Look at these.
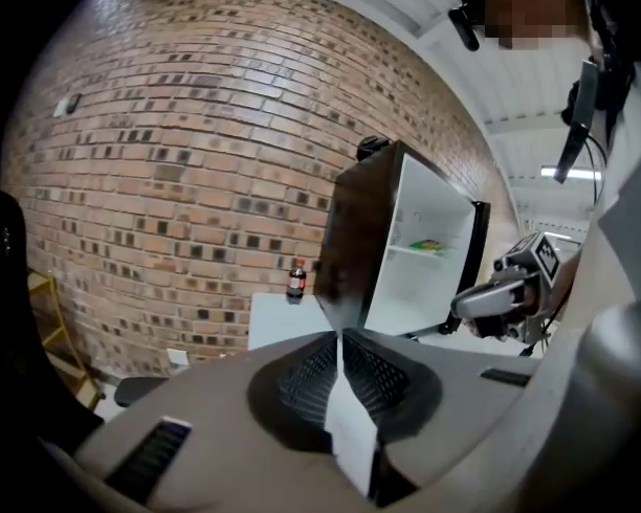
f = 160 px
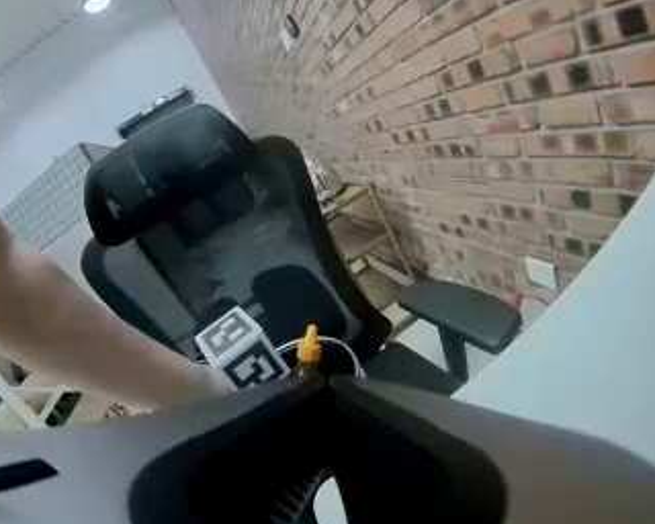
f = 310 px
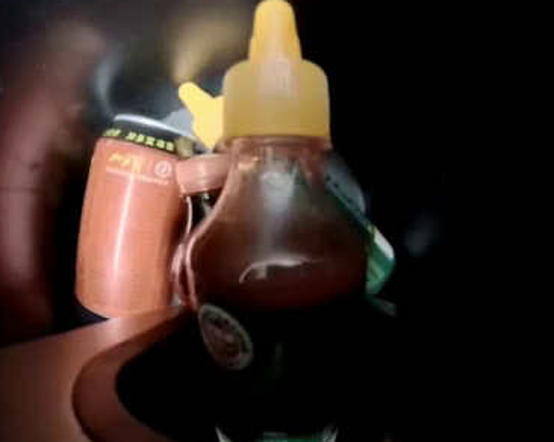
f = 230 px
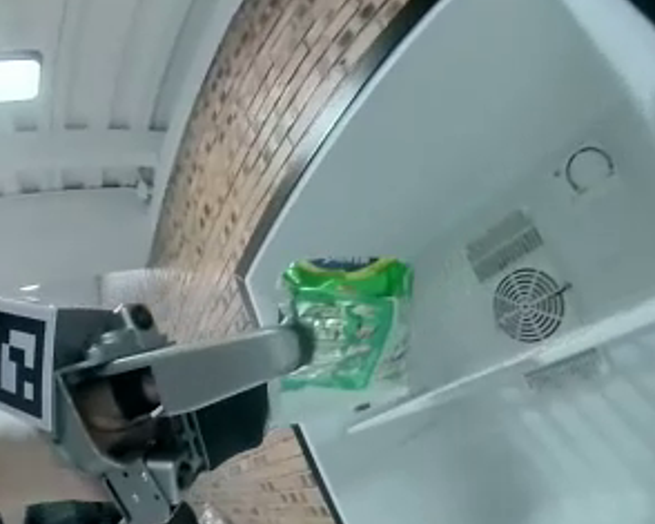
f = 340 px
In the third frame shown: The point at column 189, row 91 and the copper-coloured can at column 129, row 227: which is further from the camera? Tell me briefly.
The point at column 189, row 91, I'd say.
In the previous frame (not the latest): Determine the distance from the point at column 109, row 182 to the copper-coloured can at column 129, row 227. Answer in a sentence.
The distance is about 0.025 metres.
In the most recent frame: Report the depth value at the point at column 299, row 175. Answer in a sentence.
It's 0.271 metres away.
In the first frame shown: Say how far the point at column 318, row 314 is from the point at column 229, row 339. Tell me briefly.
Close to 0.398 metres.
